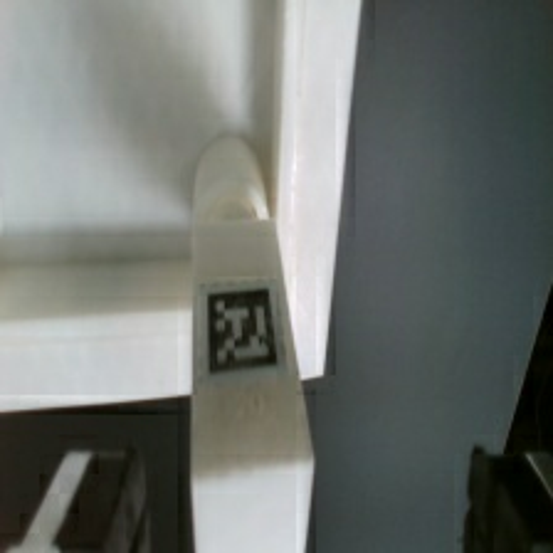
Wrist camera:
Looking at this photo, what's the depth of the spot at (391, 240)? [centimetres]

approx. 20.7 cm

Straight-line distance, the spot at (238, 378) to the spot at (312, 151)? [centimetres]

approx. 6.4 cm

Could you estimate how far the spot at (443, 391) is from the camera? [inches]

approx. 9.9 in

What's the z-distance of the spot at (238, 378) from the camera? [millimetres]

approx. 109 mm

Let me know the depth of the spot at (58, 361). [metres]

approx. 0.165 m

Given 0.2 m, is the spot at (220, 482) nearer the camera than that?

yes

